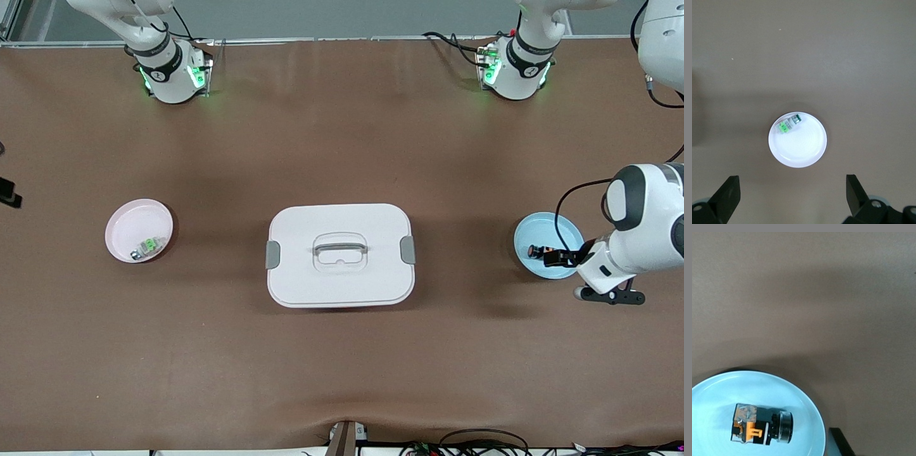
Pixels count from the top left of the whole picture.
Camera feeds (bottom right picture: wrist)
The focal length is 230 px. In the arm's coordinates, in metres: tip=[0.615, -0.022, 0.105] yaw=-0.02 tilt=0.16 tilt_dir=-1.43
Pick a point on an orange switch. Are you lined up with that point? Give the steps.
Orange switch: pixel (760, 425)
Spot straight below the gripper: (762, 384)
Error right in the picture: about -0.002 m
Error up in the picture: about -0.034 m
Picture right, in the arm's axes = (cos(yaw), sin(yaw)) = (cos(-0.02), sin(-0.02)) = (1.000, -0.020)
Picture up, in the arm's axes = (-sin(yaw), cos(yaw)) = (0.020, 1.000)
Move = error right * picture right + error up * picture up = -0.002 * (1.000, -0.020) + (-0.034) * (0.020, 1.000) = (-0.003, -0.034) m
New position = tip + move = (0.615, -0.022) + (-0.003, -0.034) = (0.612, -0.056) m
Length of the move = sqrt((-0.003)^2 + (-0.034)^2) = 0.034 m
Lined up (within 0.02 m)? 0.034 >= 0.02, so no
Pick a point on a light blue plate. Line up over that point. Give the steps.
Light blue plate: pixel (709, 404)
Spot straight below the gripper: (762, 384)
Error right in the picture: about -0.063 m
Error up in the picture: about -0.023 m
Picture right, in the arm's axes = (cos(yaw), sin(yaw)) = (cos(-0.02), sin(-0.02)) = (1.000, -0.020)
Picture up, in the arm's axes = (-sin(yaw), cos(yaw)) = (0.020, 1.000)
Move = error right * picture right + error up * picture up = -0.063 * (1.000, -0.020) + (-0.023) * (0.020, 1.000) = (-0.063, -0.022) m
New position = tip + move = (0.615, -0.022) + (-0.063, -0.022) = (0.552, -0.044) m
Length of the move = sqrt((-0.063)^2 + (-0.022)^2) = 0.067 m
Lined up to begin with (within 0.02 m)? 0.067 >= 0.02, so no
